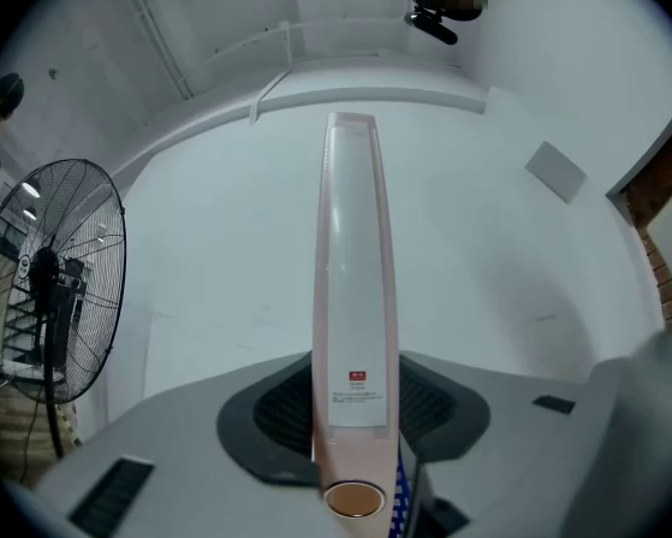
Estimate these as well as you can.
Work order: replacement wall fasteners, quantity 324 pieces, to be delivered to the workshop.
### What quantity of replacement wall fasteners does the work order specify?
324 pieces

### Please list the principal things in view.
A fan, a long pale object, a wall and a gripper.

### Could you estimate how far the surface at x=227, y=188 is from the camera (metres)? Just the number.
0.551

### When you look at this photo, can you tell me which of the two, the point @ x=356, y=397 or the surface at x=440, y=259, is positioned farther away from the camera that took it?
surface at x=440, y=259

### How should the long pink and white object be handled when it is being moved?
Grip it gently and keep it steady.

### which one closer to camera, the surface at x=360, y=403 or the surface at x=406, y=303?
surface at x=360, y=403

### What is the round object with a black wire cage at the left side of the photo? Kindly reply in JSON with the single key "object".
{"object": "fan"}

